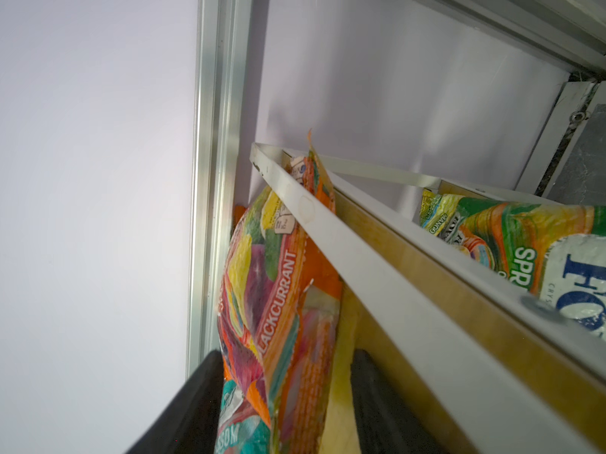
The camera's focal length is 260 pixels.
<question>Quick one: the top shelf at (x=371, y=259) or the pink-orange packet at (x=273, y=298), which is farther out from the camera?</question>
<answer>pink-orange packet</answer>
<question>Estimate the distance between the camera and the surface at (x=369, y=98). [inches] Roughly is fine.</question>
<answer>9</answer>
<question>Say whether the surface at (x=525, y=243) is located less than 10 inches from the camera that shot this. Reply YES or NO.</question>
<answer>YES</answer>
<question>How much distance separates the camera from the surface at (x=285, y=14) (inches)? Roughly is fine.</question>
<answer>7</answer>
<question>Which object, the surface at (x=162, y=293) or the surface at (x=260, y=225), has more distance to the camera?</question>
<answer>surface at (x=162, y=293)</answer>
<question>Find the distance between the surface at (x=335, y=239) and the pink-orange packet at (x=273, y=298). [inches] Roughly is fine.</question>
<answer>2</answer>
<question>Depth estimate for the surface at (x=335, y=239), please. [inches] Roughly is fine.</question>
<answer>3</answer>
